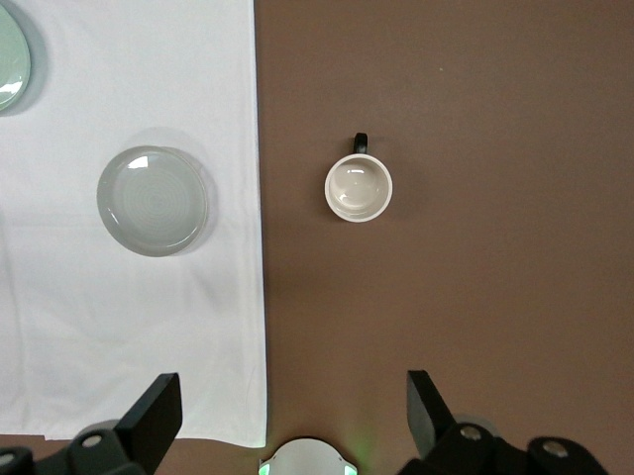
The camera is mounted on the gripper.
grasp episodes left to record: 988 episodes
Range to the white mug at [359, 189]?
24.5 inches.

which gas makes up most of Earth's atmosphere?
nitrogen

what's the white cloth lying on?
the brown surface

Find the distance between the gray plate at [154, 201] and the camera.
25.3 inches.

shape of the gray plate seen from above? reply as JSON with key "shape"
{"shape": "round"}

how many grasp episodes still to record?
988 episodes

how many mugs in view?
just one

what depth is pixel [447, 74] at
23.0 inches.

